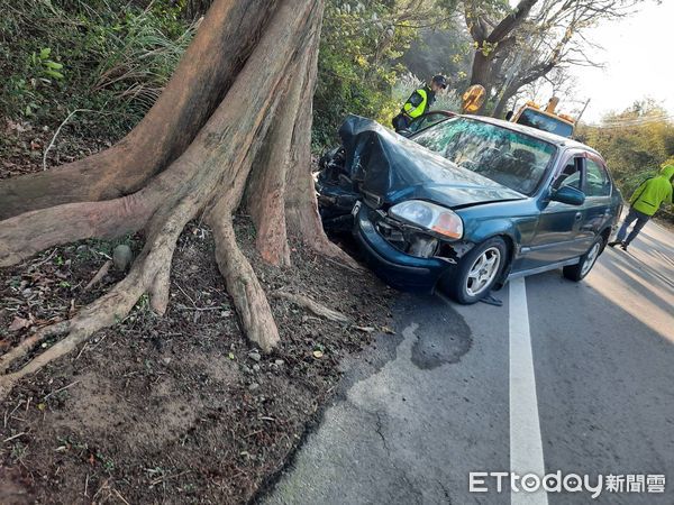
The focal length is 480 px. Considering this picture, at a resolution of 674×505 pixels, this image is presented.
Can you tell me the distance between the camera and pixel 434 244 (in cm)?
421

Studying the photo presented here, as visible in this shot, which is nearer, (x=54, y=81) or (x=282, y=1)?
(x=282, y=1)

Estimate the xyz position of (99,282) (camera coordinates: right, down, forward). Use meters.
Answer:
(-1.48, 0.19, 3.02)

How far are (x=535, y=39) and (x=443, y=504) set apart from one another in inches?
898

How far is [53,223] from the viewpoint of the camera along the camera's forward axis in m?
3.06

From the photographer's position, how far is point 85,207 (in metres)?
3.21

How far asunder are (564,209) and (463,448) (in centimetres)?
340

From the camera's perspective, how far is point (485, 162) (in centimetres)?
535

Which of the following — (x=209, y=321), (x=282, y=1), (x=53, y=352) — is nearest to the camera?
(x=53, y=352)

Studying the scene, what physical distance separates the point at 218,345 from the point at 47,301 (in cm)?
100

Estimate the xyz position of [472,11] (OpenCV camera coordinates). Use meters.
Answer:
(2.87, -5.11, 10.27)

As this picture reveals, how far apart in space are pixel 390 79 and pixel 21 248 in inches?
423

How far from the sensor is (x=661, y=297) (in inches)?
294

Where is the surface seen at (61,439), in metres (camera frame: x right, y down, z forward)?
(-1.17, 0.80, 2.06)

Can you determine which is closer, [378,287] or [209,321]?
[209,321]

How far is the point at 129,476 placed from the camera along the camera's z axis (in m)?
2.02

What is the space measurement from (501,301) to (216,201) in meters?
3.23

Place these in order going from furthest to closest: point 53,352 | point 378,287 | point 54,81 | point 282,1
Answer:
point 54,81 > point 378,287 > point 282,1 > point 53,352

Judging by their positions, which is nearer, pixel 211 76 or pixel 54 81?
pixel 211 76

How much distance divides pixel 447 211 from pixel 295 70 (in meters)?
1.74

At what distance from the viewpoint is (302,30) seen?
12.3ft

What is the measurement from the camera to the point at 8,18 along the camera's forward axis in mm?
4844

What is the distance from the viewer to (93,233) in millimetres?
3217
